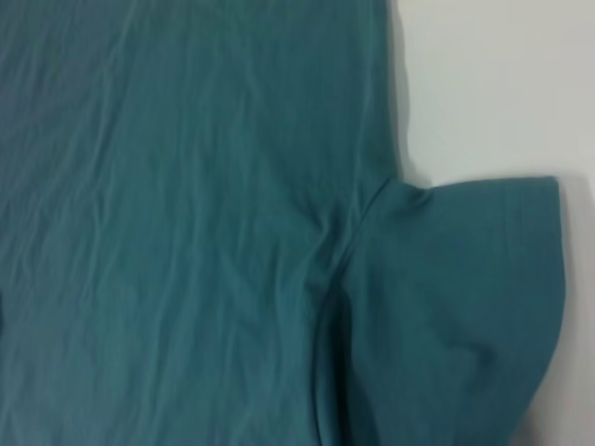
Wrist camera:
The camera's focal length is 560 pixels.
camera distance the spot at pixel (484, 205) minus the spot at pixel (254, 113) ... -4 inches.
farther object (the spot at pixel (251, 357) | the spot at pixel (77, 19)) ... The spot at pixel (77, 19).
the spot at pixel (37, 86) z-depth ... 22 inches.
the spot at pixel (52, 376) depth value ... 16 inches.
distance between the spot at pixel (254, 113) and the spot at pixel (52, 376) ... 9 inches.
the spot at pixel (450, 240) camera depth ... 10 inches.
